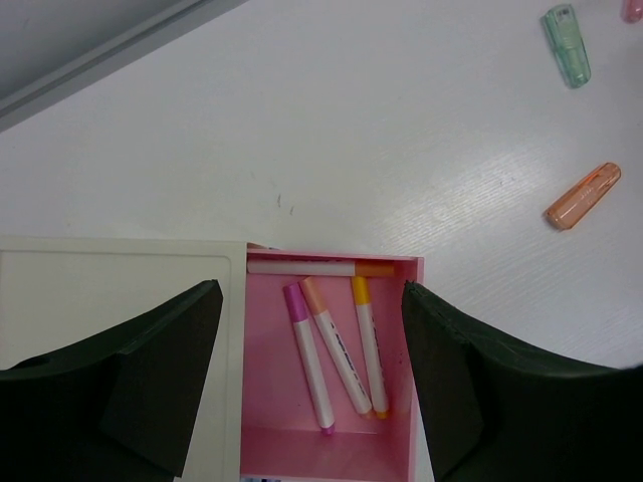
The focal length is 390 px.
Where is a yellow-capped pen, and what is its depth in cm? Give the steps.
Location: (360, 285)
Endpoints: (358, 277), (382, 418)
Size in the image = sqrt((382 - 358)**2 + (418 - 277)**2) = 143 px
Actual size ~ 11.2 cm
Distance = focal length * actual size / size in the image = 390 * 11.2 / 143 = 30.5 cm
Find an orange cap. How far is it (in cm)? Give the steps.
Location: (315, 301)
Endpoints: (304, 279), (320, 312)
Size in the image = sqrt((320 - 304)**2 + (312 - 279)**2) = 37 px
Actual size ~ 2.9 cm
Distance = focal length * actual size / size in the image = 390 * 2.9 / 37 = 30.6 cm
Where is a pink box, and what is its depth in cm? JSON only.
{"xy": [284, 446], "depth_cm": 28.7}
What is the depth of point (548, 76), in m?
0.408
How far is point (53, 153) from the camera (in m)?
0.429
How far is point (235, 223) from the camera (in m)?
0.415
